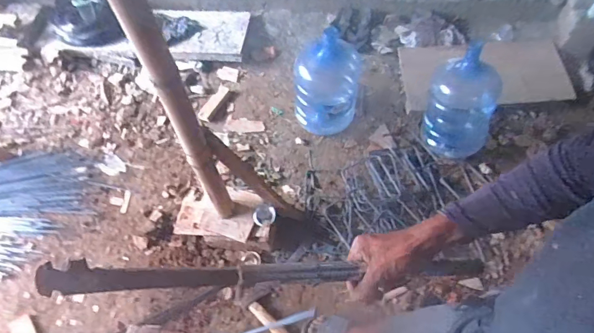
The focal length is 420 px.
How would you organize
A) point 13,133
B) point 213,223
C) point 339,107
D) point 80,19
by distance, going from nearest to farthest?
point 213,223 → point 339,107 → point 13,133 → point 80,19

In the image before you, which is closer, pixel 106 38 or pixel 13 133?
pixel 13 133

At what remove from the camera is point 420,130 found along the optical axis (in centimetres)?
200.9

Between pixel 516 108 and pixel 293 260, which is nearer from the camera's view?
pixel 293 260

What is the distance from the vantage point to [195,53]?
2247 millimetres

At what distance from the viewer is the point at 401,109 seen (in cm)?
203.4

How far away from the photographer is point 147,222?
1749 millimetres

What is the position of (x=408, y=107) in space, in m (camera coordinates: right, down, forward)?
(0.541, -0.288, 2.031)

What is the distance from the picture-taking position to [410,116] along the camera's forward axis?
2.032 meters

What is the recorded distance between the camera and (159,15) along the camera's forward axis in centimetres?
242.6

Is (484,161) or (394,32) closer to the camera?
(484,161)

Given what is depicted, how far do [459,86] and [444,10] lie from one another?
2.711ft

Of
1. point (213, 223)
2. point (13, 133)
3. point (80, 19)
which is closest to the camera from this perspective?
point (213, 223)

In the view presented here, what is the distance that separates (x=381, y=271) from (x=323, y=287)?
117.5 cm

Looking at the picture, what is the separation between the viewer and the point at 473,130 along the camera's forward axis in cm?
179.8

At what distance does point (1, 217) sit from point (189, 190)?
823 mm

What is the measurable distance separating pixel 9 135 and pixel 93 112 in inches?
16.20

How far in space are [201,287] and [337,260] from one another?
0.548 metres

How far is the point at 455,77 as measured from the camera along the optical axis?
1658 mm

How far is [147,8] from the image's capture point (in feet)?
2.994

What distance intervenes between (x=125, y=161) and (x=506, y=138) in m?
1.813

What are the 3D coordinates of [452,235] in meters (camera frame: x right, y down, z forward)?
(0.197, 0.088, 0.535)

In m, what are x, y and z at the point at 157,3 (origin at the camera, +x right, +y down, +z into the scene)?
(-0.834, -0.978, 2.496)
